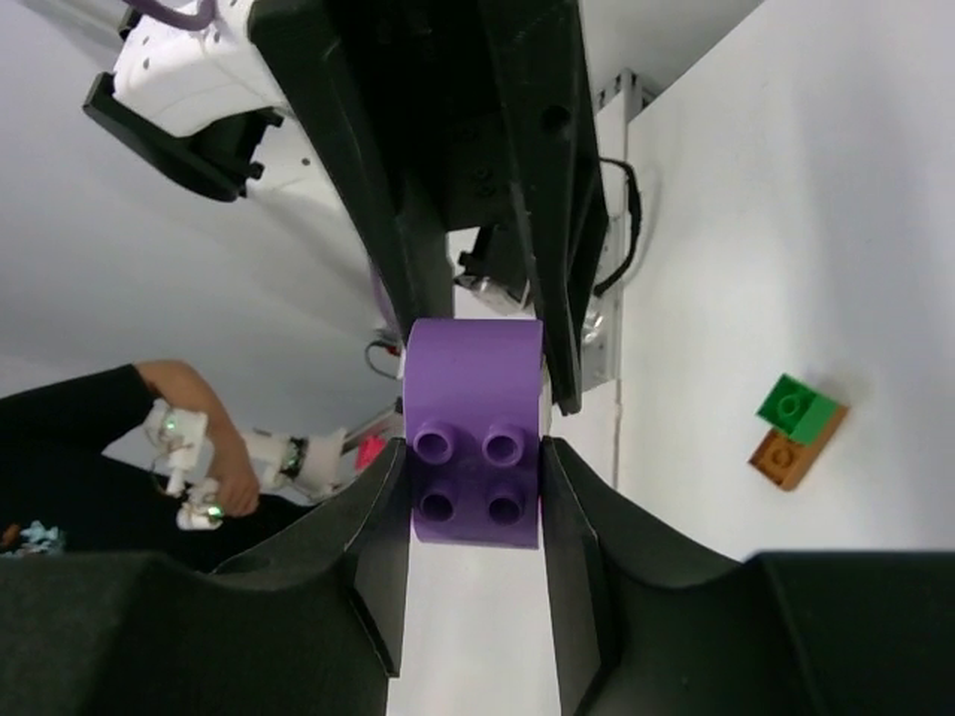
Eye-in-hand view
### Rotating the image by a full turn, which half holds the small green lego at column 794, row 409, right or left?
right

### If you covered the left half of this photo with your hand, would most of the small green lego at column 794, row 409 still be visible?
yes

